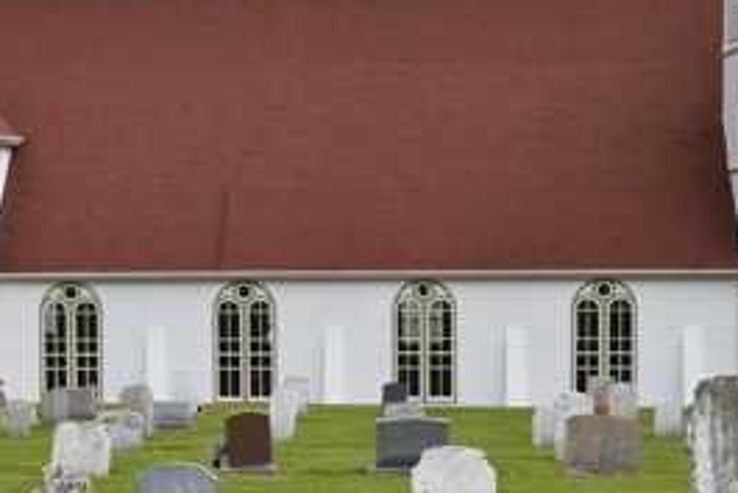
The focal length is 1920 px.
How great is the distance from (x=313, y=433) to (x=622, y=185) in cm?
1214

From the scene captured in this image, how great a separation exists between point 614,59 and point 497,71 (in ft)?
8.99

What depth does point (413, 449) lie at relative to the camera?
26.8 m

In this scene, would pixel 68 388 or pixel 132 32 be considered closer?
pixel 68 388

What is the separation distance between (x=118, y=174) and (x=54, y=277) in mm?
3011

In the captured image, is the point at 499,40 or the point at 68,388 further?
the point at 499,40

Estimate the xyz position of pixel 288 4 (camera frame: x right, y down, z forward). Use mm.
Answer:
(-2003, -5988, 47678)

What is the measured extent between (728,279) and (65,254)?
14.7 metres

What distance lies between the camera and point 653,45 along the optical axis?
46.3m

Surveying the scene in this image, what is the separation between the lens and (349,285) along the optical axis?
140 feet

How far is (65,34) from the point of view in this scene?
4723 centimetres

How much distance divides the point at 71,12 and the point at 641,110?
46.7ft

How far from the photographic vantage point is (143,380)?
42896 mm

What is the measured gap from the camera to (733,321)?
42.8 meters

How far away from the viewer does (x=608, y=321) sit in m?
42.9

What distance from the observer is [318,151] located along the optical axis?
44459 mm

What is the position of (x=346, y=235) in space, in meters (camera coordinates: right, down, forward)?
(-0.50, -0.25, 42.98)

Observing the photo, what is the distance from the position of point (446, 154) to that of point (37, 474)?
19.5m

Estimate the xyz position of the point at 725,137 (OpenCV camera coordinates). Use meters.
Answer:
(8.02, -2.44, 44.15)

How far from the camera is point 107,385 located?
43082mm
